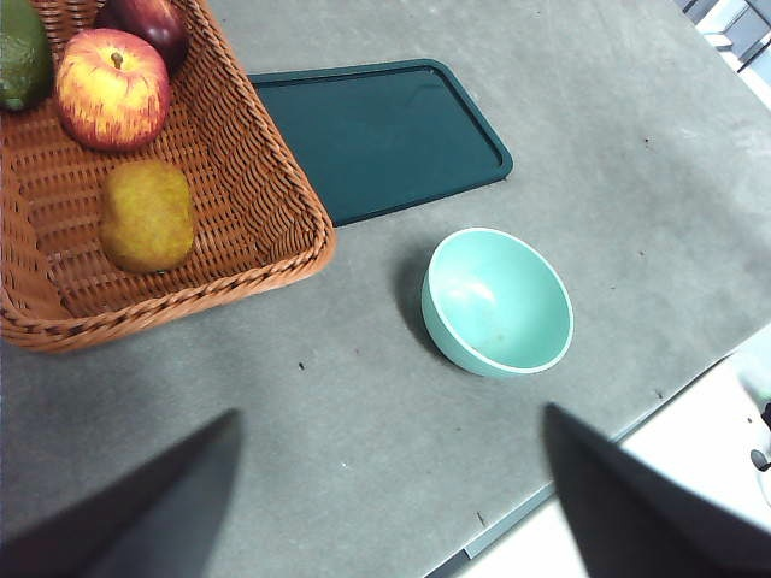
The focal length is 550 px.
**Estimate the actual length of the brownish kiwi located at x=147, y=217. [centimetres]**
6.9 cm or so.

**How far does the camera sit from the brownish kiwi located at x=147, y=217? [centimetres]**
Roughly 32.2 cm from the viewpoint.

